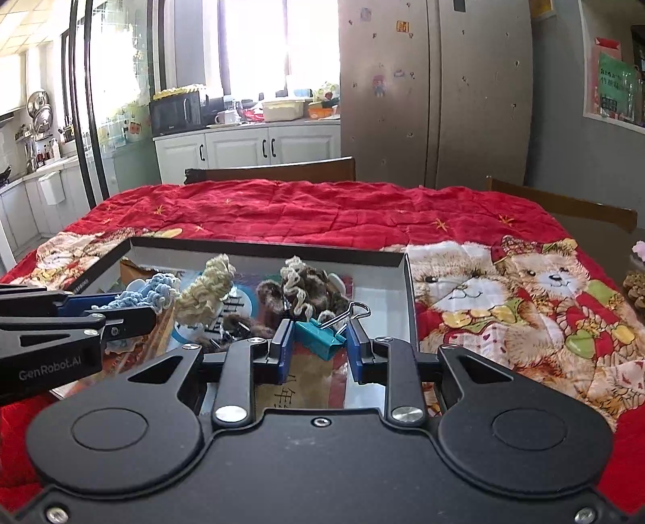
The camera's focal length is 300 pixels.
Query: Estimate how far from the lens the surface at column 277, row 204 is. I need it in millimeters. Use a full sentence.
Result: The surface at column 277, row 204 lies at roughly 471 millimeters from the camera.
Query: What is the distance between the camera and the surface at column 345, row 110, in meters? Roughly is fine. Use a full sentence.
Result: The camera sees the surface at column 345, row 110 at a depth of 1.22 meters.
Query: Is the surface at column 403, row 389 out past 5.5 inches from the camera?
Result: no
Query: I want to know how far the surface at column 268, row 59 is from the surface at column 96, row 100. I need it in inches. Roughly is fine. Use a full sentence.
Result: Measured point to point, the surface at column 268, row 59 and the surface at column 96, row 100 are 49 inches apart.
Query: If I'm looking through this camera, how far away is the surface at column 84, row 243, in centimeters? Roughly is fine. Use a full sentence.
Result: From the lens, the surface at column 84, row 243 is about 39 centimeters away.
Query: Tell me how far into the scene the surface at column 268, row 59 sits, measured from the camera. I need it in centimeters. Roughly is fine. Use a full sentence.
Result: The camera sees the surface at column 268, row 59 at a depth of 185 centimeters.
